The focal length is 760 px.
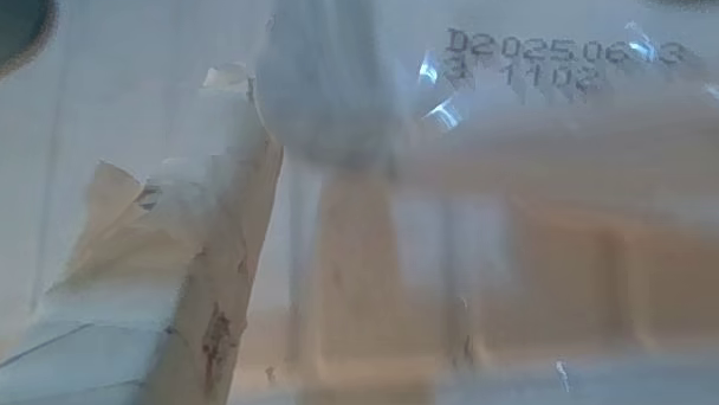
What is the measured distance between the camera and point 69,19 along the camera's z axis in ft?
0.656

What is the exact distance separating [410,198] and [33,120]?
0.328 feet

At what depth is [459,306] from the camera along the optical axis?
5.53 inches

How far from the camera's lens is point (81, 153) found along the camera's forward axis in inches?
7.45

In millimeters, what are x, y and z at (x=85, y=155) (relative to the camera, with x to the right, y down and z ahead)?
(-61, -11, 188)

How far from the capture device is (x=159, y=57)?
18.6 centimetres

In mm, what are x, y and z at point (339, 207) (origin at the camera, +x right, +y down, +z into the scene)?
(-3, 1, 156)

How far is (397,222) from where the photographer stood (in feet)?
0.493

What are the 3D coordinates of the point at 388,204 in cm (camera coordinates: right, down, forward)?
(0.6, 0.0, 15.2)

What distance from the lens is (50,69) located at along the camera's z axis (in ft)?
0.653

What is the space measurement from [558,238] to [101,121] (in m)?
0.112

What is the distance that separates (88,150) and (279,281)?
61 mm

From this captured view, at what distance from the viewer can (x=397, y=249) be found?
14.9cm

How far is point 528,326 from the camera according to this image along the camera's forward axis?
0.438ft

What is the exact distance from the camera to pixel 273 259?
0.167m
